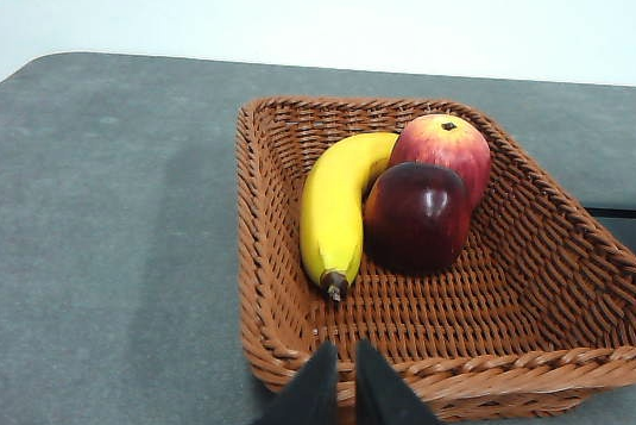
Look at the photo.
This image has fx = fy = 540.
(1) Would the wicker basket @ x=547, y=316 go between two walls 3.2 in apart? (Y/N)
Solution: N.
(2) How far is the yellow banana @ x=339, y=179 from the wicker basket @ x=547, y=316? (Unit: inches) Leave out the unit.
Solution: 5.7
(3) So how far away from us is the wicker basket @ x=547, y=316 in this picture? (Unit: inches) Leave out the unit.
Solution: 11.7
(4) How far is the yellow banana @ x=339, y=179 from where the picture was taken? (Unit: inches) Leave out the unit.
Solution: 13.4
